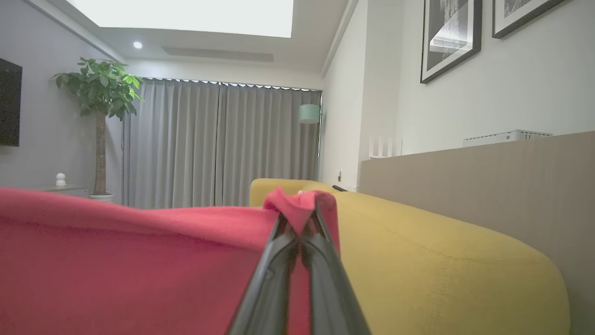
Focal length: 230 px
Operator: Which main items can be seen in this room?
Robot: Sofa, red cloth, curtains, plant, lamp, framed pictures, gripper
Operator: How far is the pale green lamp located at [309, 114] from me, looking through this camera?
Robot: About 2.90 m
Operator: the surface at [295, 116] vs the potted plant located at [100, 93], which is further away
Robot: The surface at [295, 116]
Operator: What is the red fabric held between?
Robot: The gripper's two fingers
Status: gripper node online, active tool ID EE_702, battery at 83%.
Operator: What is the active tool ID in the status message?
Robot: EE_702
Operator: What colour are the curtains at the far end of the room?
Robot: The curtains are grey.
